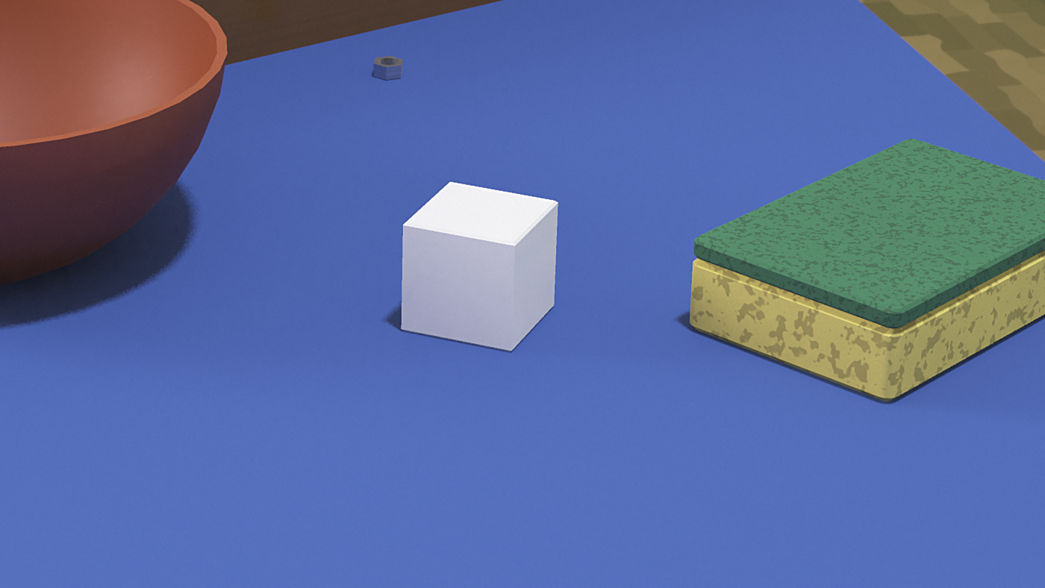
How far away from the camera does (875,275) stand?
905 mm

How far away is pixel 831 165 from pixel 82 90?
0.245 metres

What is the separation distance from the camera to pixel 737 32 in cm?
116.9

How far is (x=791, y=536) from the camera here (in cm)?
82.5

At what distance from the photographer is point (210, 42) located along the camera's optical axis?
97.3 cm

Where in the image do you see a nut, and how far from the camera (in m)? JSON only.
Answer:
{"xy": [388, 68], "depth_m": 1.111}

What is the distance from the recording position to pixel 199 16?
38.76 inches

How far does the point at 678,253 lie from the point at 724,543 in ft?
0.599

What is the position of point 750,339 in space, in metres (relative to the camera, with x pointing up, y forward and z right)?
(-0.013, 0.921, 0.065)

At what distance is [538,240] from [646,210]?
0.326 feet

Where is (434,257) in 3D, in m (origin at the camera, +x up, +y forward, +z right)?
(0.011, 0.916, -0.025)

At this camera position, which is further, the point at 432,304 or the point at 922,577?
the point at 432,304

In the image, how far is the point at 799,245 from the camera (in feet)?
3.027

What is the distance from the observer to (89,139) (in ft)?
2.938

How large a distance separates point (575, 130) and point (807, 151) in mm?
78

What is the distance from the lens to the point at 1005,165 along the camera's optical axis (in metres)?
1.060

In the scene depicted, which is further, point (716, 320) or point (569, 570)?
point (716, 320)

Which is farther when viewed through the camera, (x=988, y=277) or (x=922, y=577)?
(x=988, y=277)
